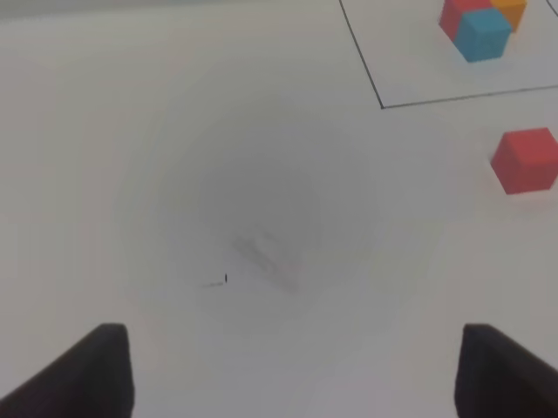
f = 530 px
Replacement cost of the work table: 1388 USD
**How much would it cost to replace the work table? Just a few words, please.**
1388 USD

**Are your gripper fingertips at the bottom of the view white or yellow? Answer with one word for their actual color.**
Black

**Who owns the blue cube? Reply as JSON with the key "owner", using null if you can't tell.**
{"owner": null}

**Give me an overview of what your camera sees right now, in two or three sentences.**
I'm looking at a mostly bare, pale grey surface with a few small, brightly colored cubes toward the upper right. Thin dark lines mark off an area in the top right corner, and there are some faint smudges and small marks near the middle. Two dark, rounded gripper fingers show at the bottom left and bottom right.

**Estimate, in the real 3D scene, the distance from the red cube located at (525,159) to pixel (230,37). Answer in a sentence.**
The actual distance between the red cube located at (525,159) and pixel (230,37) is close to 34.9 centimeters.

